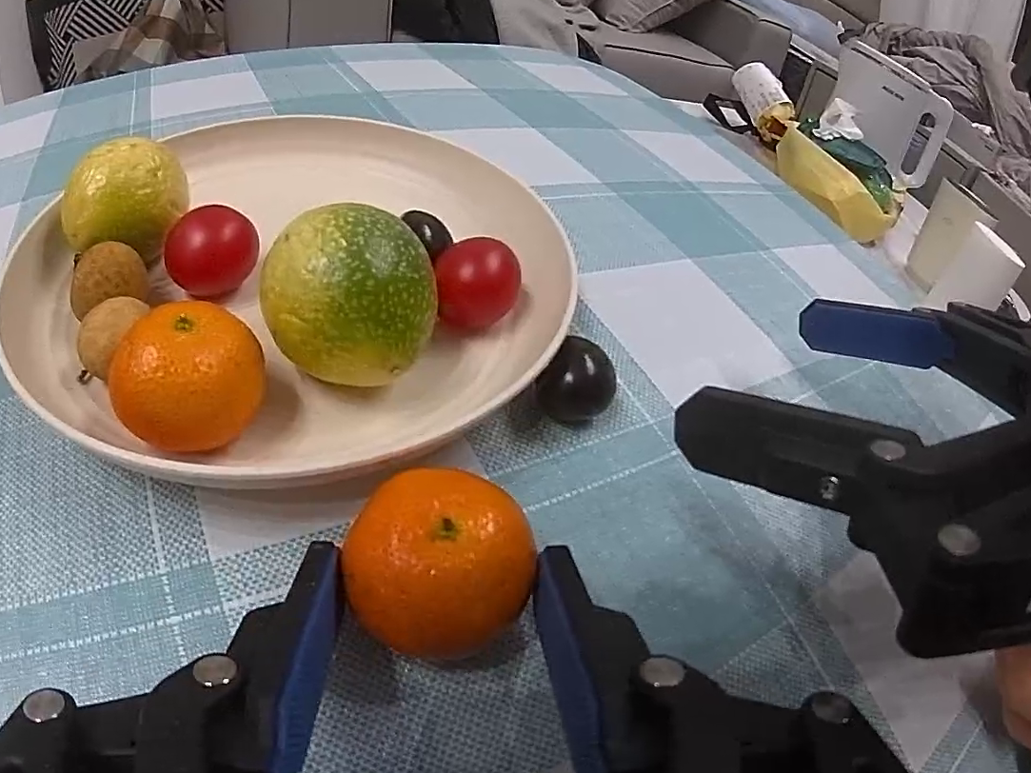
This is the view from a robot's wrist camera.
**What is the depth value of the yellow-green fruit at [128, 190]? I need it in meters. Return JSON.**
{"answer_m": 0.164}

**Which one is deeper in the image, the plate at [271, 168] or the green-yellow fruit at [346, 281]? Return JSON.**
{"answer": "plate"}

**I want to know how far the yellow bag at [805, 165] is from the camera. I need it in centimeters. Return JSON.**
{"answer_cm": 52.1}

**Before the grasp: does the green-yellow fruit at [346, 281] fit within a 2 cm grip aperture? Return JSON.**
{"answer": false}

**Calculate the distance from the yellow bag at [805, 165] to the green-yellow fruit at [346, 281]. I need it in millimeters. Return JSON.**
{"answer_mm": 628}

